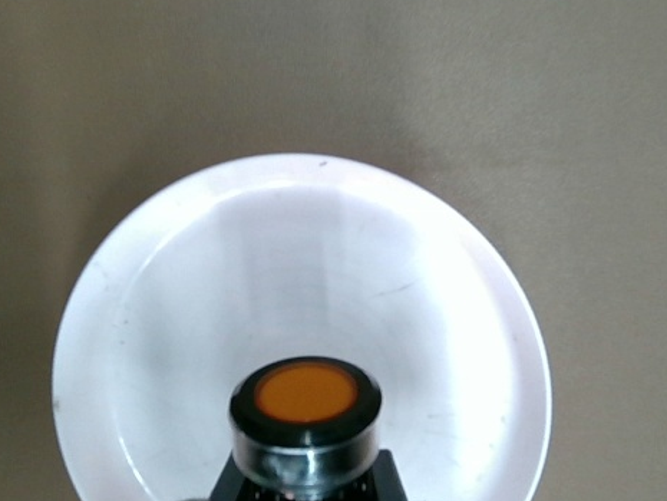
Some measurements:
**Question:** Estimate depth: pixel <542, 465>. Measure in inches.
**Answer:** 7.7 inches.

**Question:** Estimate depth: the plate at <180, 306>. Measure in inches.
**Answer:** 8.6 inches.

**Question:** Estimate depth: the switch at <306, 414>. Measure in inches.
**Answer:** 4.7 inches.

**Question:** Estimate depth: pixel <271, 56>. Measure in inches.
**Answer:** 8.3 inches.

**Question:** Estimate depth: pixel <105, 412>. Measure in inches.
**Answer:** 8.8 inches.

